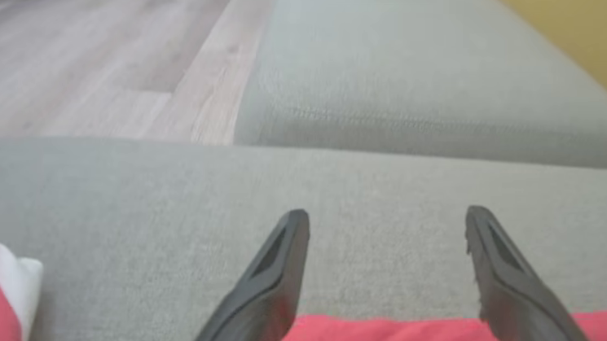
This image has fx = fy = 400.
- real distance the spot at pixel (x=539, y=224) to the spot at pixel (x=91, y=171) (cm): 31.6
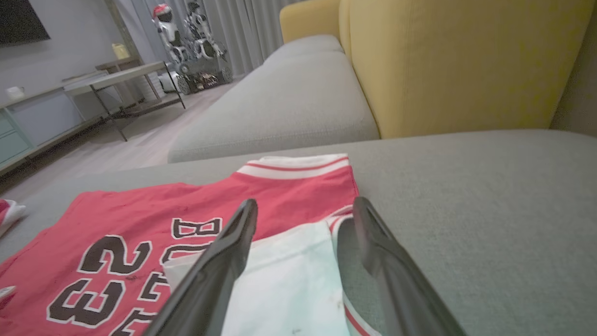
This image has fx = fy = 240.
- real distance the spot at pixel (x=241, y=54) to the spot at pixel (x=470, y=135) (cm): 377.0
